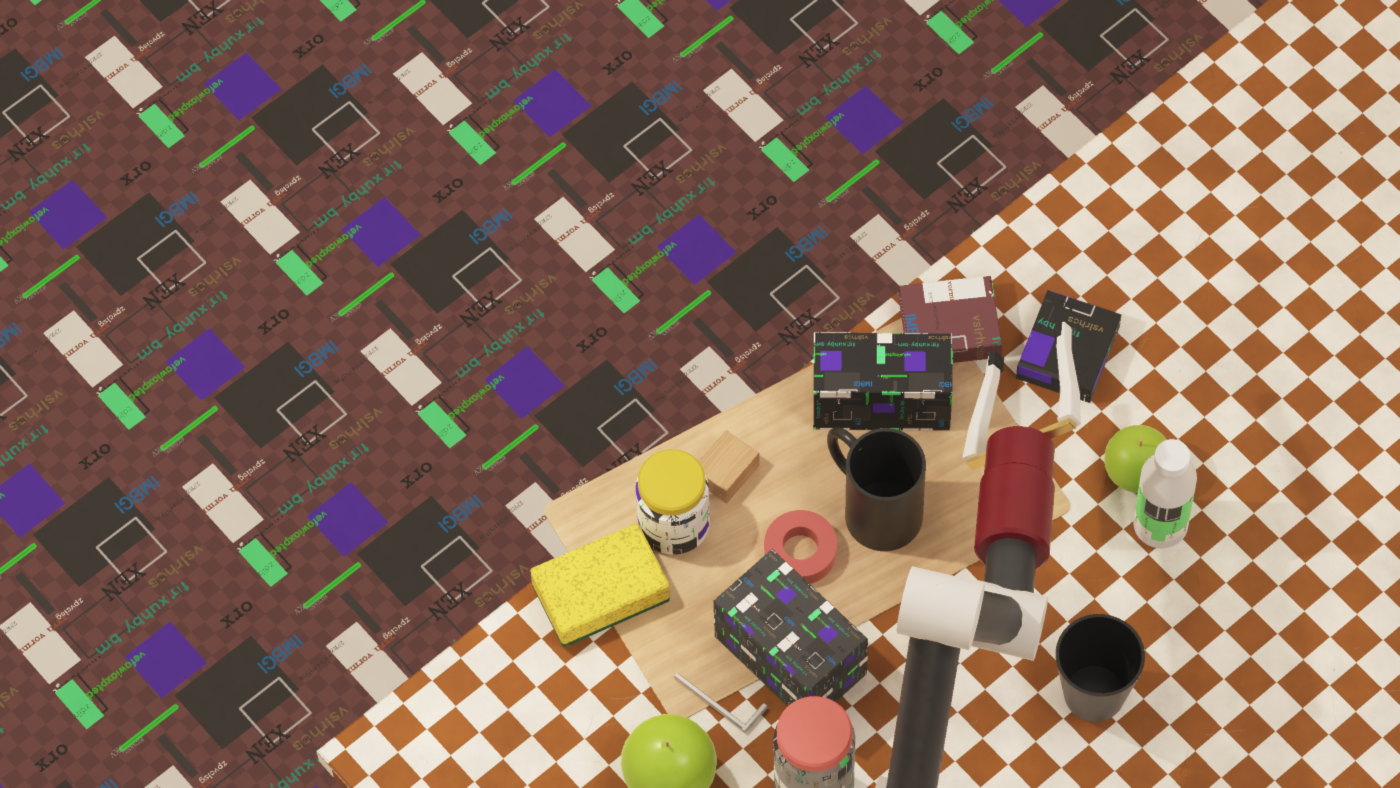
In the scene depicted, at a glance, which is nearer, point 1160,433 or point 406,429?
point 1160,433

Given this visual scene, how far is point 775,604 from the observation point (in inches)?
156.97

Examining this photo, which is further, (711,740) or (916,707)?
(711,740)

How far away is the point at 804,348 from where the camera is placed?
5.157 metres

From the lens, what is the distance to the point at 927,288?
418.0cm

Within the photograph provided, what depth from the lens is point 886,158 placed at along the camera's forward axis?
5261 millimetres

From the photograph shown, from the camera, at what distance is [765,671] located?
157.96 inches

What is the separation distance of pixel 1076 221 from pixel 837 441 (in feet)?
1.118

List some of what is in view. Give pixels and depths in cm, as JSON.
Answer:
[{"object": "mug", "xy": [881, 486], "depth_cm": 412.0}, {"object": "box", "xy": [1085, 343], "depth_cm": 415.5}]

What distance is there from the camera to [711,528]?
410.9 cm

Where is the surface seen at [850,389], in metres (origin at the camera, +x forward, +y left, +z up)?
(4.080, -0.133, 0.004)

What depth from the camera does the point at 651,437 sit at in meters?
5.112

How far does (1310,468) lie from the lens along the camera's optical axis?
4126mm

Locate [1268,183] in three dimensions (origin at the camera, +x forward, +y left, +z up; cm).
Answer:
(425.4, -52.5, 19.4)

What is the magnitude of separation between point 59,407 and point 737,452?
4.181ft

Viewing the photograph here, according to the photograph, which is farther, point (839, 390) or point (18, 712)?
point (18, 712)

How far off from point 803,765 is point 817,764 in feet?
0.039

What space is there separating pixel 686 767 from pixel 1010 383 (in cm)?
49.7
